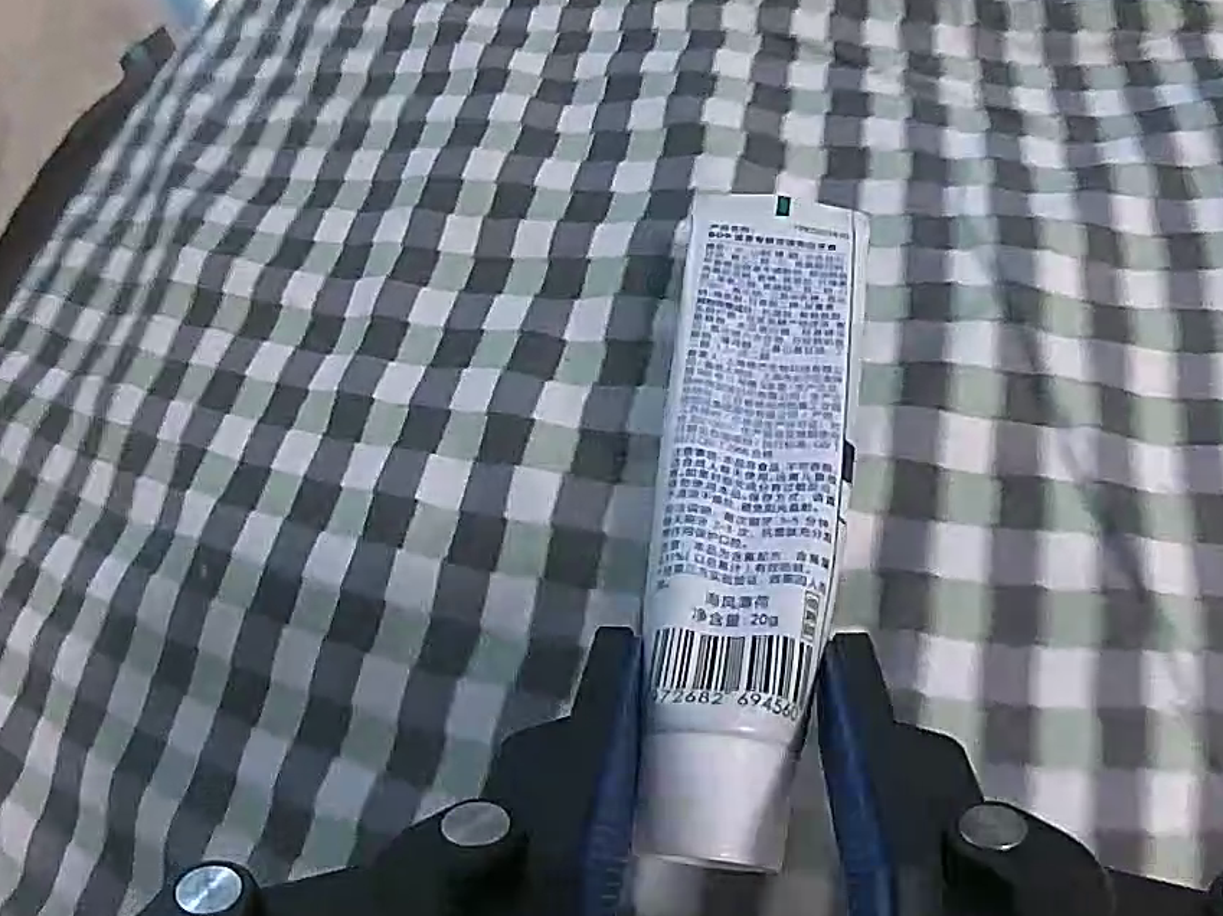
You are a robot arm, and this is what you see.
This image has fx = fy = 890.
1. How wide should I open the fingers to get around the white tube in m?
0.027
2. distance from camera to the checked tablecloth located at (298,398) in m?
0.175
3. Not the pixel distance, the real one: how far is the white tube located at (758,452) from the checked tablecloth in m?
0.107
